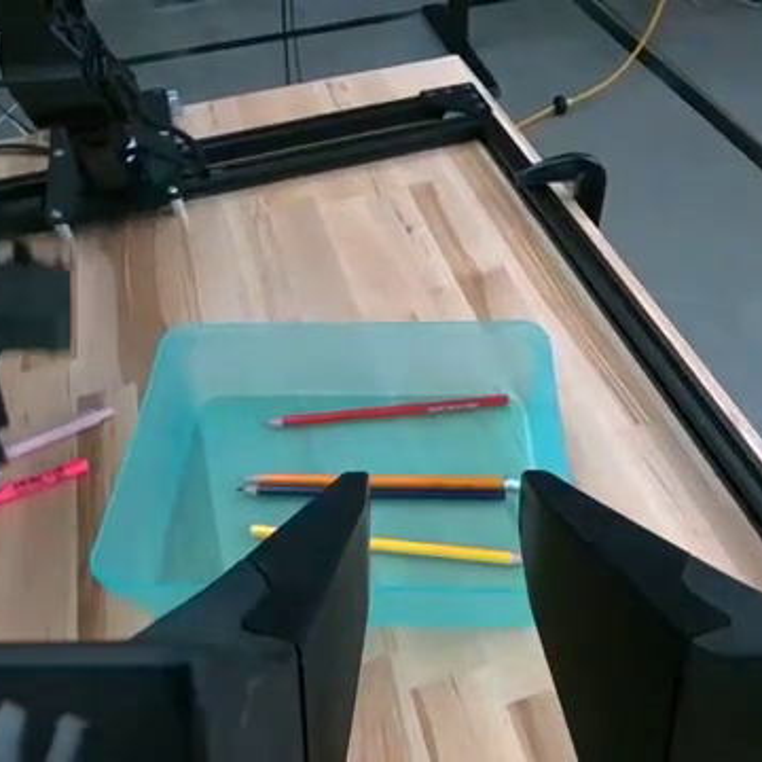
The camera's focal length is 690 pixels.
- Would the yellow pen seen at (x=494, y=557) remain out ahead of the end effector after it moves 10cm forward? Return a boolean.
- true
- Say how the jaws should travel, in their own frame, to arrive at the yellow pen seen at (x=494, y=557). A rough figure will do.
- 5cm to the right, 19cm down, 26cm forward
